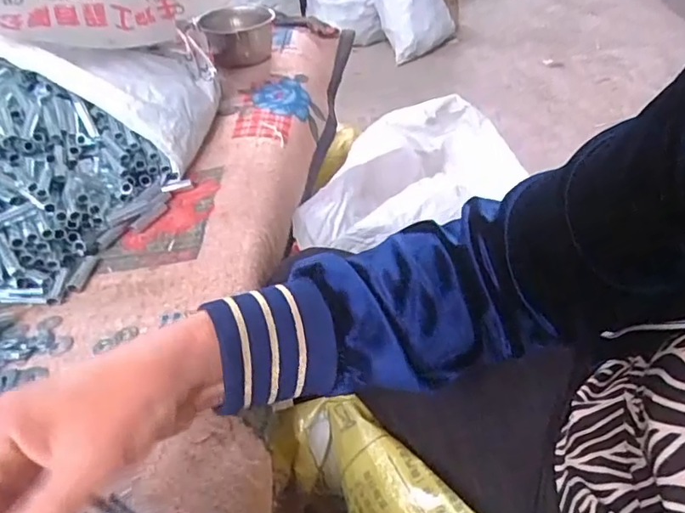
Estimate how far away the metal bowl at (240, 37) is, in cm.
89.0
